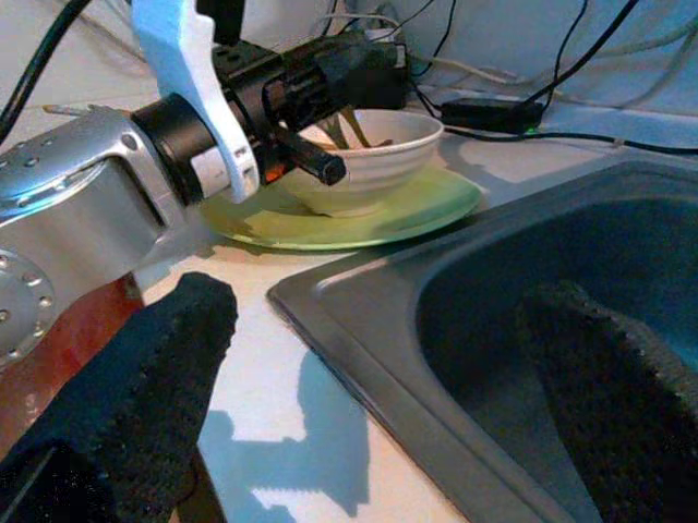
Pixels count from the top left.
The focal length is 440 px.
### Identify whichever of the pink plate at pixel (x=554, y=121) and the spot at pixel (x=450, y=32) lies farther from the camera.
pink plate not found

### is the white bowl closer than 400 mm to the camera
yes

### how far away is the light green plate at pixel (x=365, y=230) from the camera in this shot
324 mm

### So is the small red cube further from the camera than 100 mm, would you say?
not visible

